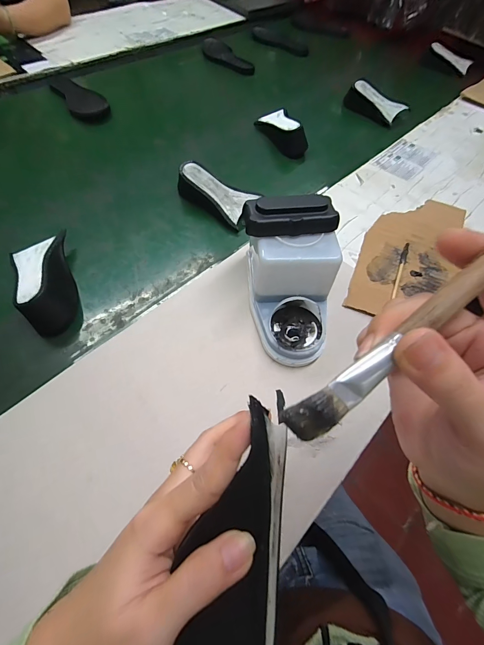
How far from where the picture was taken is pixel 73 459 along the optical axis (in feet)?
1.019

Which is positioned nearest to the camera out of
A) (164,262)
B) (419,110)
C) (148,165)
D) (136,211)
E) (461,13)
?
(164,262)

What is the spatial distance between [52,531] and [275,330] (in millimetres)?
300

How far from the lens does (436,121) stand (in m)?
0.730

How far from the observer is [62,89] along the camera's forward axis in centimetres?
75.0

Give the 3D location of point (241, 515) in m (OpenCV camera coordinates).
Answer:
(0.000, 0.098, 0.154)

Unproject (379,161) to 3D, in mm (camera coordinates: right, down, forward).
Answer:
(287, -336, 635)

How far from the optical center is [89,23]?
3.052ft

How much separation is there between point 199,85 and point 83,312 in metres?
0.746

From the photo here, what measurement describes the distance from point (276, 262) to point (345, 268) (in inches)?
7.10

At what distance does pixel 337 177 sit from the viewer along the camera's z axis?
2.004 feet

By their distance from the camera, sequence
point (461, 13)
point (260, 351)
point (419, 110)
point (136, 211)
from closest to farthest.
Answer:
point (260, 351), point (136, 211), point (461, 13), point (419, 110)

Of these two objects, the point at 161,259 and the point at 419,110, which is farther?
the point at 419,110

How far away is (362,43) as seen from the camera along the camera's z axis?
1075 mm

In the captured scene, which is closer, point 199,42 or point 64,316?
point 64,316

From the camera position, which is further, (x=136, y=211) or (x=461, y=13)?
(x=461, y=13)

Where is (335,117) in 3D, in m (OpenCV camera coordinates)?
(0.237, -0.520, 0.771)

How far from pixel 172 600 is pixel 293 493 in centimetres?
20.0

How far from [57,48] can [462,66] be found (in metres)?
1.183

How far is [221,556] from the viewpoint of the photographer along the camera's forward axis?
0.145 metres

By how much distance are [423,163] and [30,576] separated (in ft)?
2.866

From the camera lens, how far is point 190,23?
3.254 feet

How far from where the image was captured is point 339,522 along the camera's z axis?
18.40 inches
